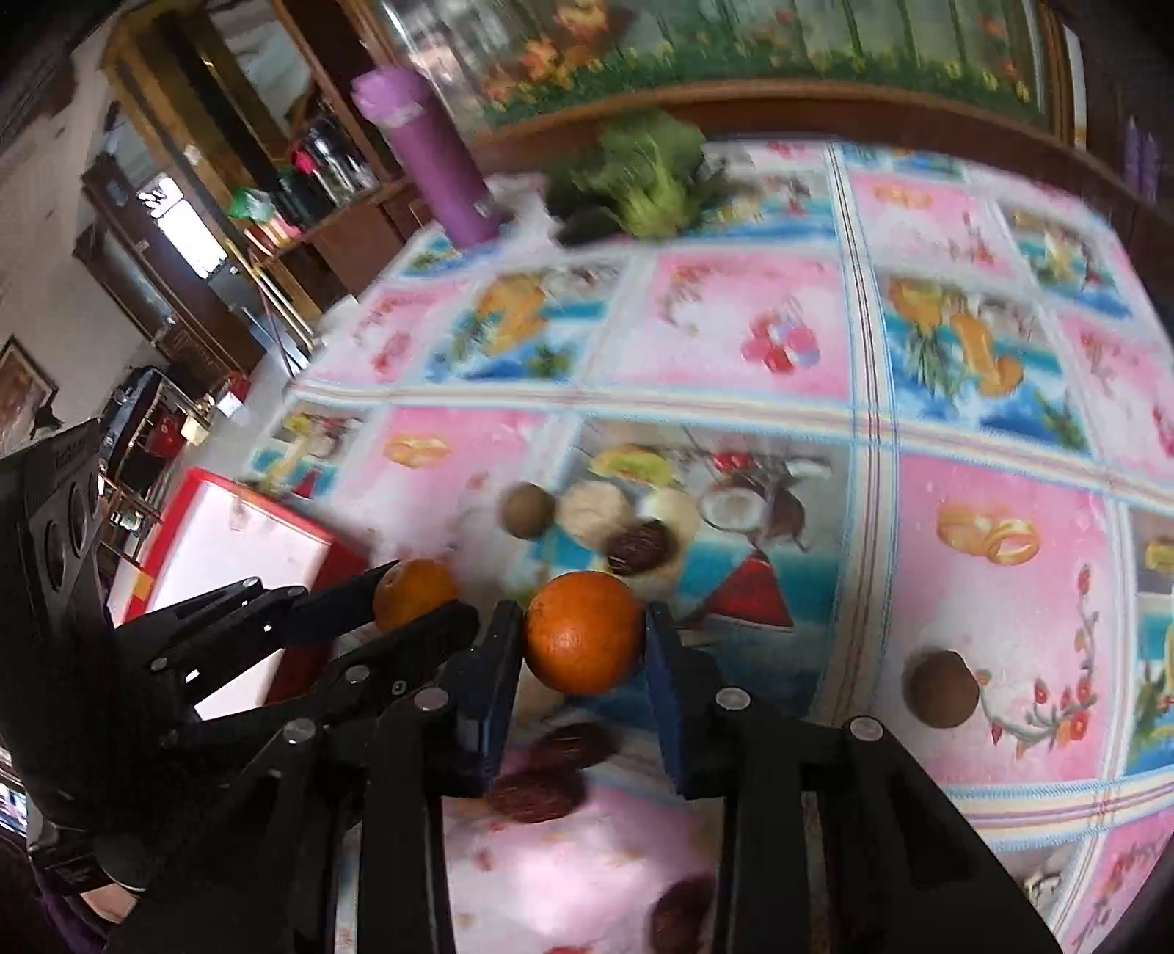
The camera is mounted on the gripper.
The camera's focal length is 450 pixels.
**Question:** Lowering the maximum range of a depth filter until one of the small round brown fruit at (527,508) or the purple bottle at (430,144) is dropped, which goes first?
**Answer:** the purple bottle

**Question:** If the camera may only move in a straight line, which of the purple bottle at (430,144) or the small round brown fruit at (527,508) is the longer trip to bump?
**Answer:** the purple bottle

